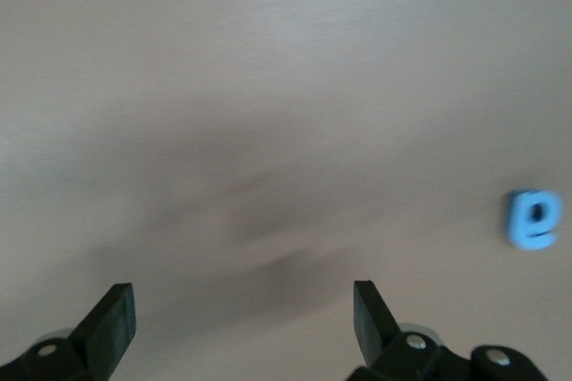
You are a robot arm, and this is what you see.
The remaining forward travel before the fingers are even with the blurred blue e-shaped letter at pixel (534,219) is 4.2 cm.
The off-center distance of the blurred blue e-shaped letter at pixel (534,219) from the gripper centerline is 15.9 cm right.
